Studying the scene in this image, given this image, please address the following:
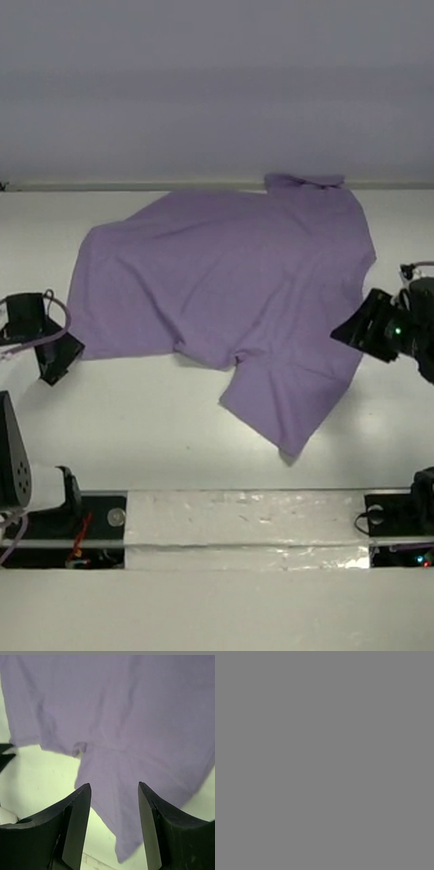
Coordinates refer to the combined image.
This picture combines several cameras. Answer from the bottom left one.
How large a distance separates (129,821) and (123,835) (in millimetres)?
33

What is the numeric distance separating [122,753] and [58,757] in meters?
0.189

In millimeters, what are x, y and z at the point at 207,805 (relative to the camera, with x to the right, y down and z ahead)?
(128, 55, 216)

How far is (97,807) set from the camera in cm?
34.9

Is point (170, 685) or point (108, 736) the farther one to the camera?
point (108, 736)

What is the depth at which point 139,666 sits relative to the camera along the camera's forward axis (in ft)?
0.825

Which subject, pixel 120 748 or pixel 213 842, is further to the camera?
pixel 120 748

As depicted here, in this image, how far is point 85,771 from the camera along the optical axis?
0.361 meters

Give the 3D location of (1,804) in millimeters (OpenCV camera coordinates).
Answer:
(-427, 168, 733)

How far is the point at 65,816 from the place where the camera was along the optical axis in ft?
0.281

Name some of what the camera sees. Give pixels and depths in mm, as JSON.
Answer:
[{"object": "shirt", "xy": [133, 722], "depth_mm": 271}]

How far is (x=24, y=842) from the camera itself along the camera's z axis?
0.166 feet

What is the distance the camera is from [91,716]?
330 mm

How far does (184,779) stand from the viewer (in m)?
0.229

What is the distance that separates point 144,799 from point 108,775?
208 millimetres

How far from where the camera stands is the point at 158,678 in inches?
9.28

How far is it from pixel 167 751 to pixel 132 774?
0.070m

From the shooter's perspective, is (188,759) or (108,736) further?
(108,736)
